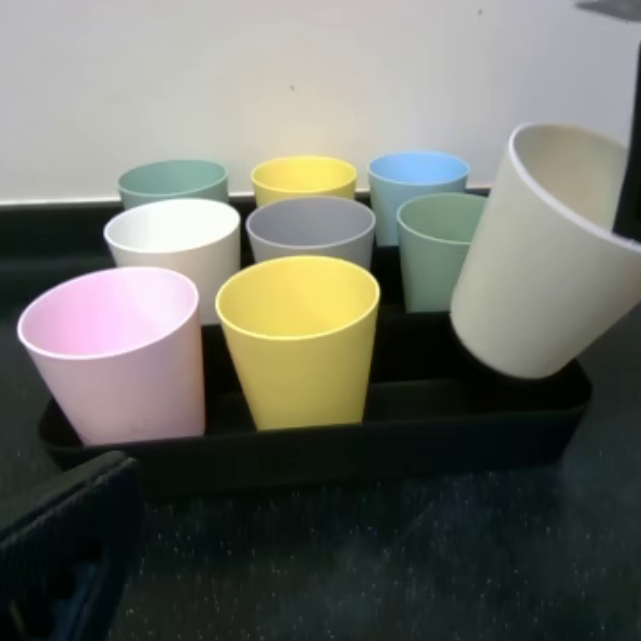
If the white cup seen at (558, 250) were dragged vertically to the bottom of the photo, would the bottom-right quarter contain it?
yes
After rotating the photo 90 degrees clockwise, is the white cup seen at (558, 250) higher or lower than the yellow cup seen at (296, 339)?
lower
